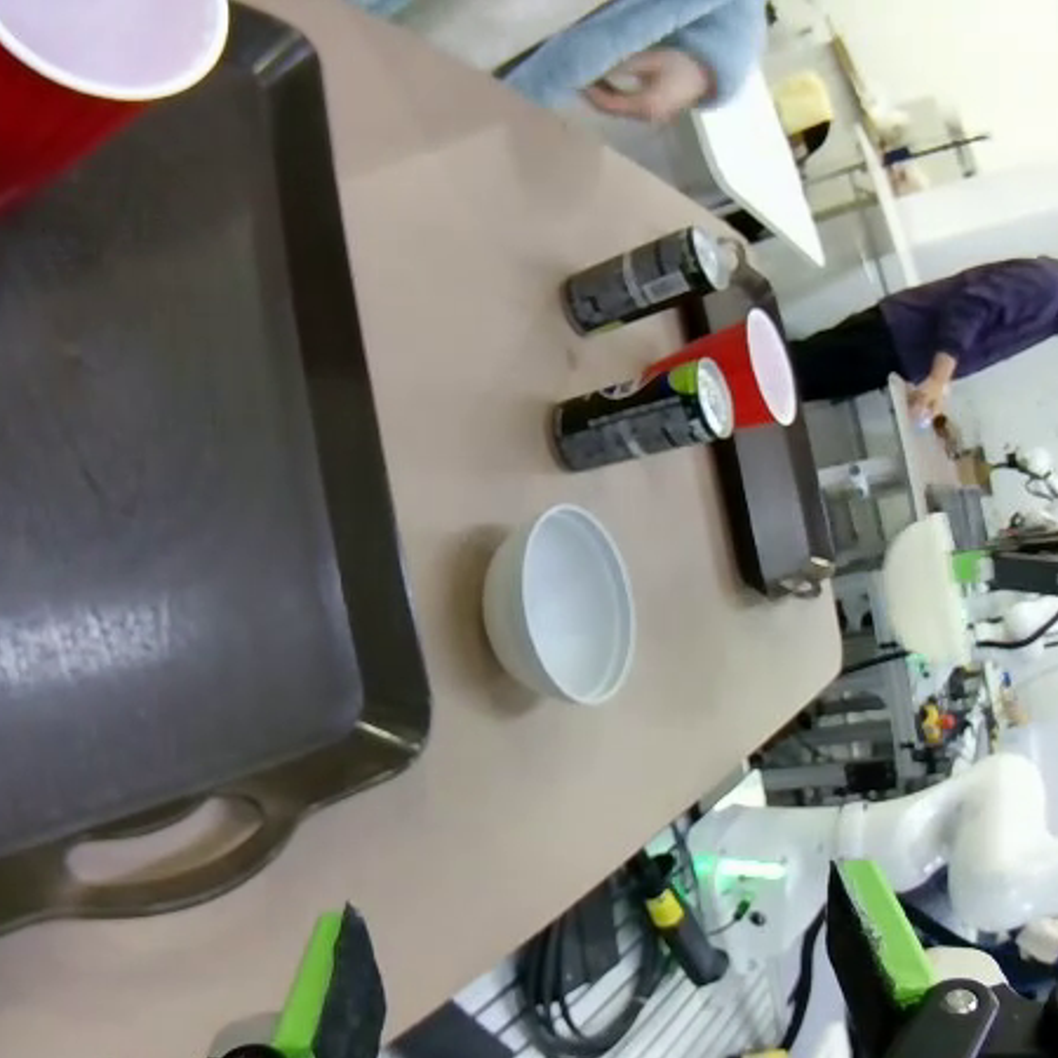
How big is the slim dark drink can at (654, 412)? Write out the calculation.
True size ≈ 12.0 cm
Edges: (553, 438), (729, 394)
Size in the image = √((729 - 553)² + (438 - 394)²) = 181 px
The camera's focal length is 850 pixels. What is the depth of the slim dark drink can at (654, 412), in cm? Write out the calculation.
Depth = focal length × true size / size in the image = 850 × 12.0 / 181 = 56.4 cm
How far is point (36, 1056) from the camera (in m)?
0.216
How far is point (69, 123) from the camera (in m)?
0.197
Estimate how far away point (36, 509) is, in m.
0.260
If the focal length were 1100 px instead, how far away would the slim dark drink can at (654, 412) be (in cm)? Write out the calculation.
Depth = focal length × true size / size in the image = 1100 × 12.0 / 181 = 72.9 cm
